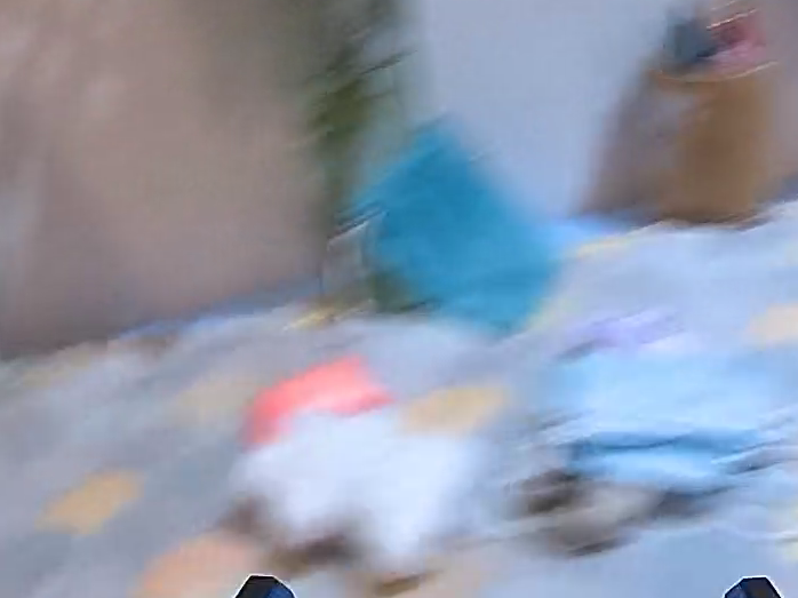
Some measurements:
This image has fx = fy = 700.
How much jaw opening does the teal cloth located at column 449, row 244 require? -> 11.9 cm
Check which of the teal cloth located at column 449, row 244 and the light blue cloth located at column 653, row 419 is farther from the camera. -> the teal cloth
